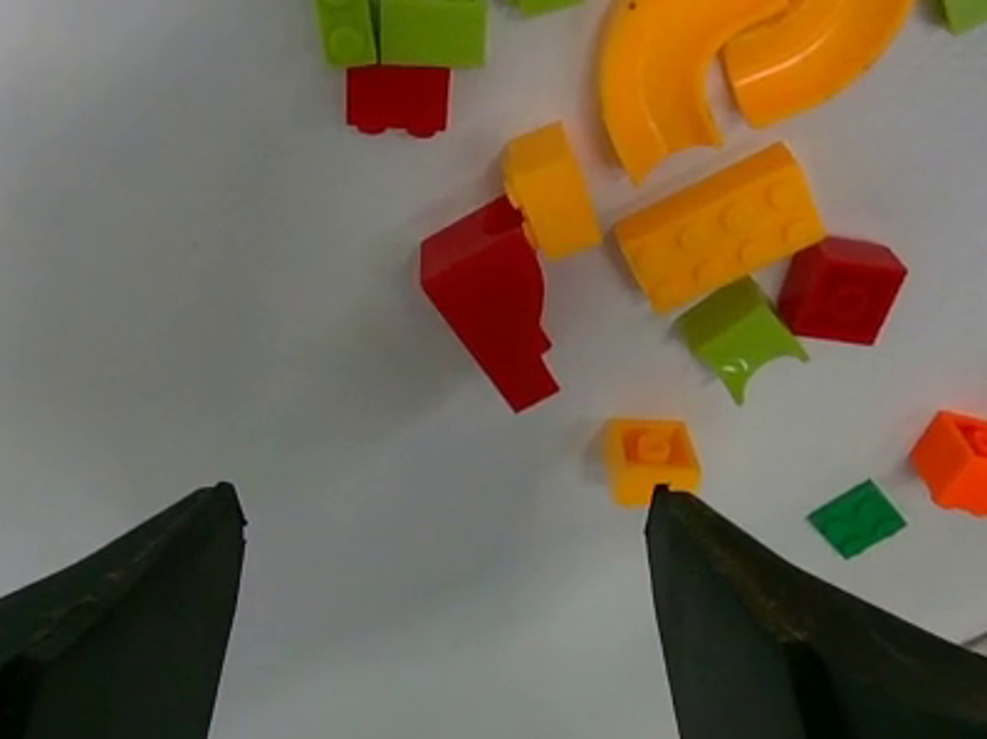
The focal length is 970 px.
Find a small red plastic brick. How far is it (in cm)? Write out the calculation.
Pixel: (839, 287)
Edge pixels: (787, 277), (893, 303)
Size in the image = √((893 − 787)² + (303 − 277)²) = 109 px
Physical size ≈ 1.9 cm
Distance = focal length × physical size / size in the image = 970 × 1.9 / 109 = 16.9 cm
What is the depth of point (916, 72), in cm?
15.7
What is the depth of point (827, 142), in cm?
16.3
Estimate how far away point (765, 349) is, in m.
0.177
